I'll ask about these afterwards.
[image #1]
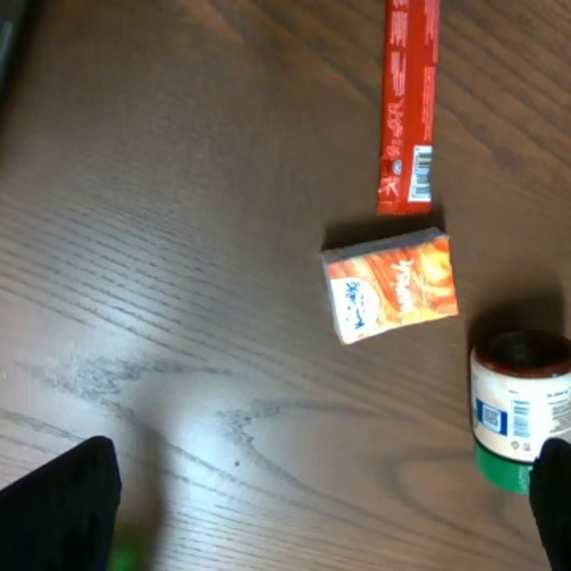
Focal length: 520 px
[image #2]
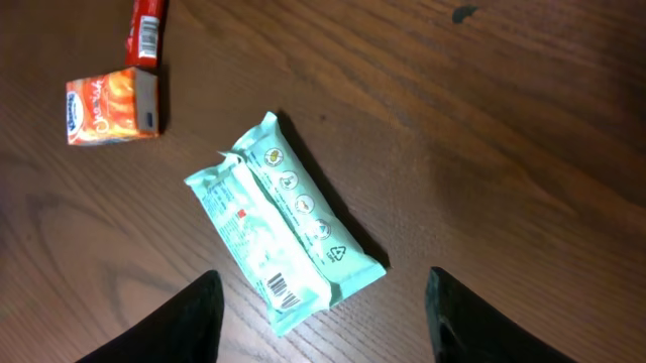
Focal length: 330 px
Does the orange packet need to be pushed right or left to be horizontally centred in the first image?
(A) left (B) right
(A)
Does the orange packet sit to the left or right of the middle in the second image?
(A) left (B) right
(A)
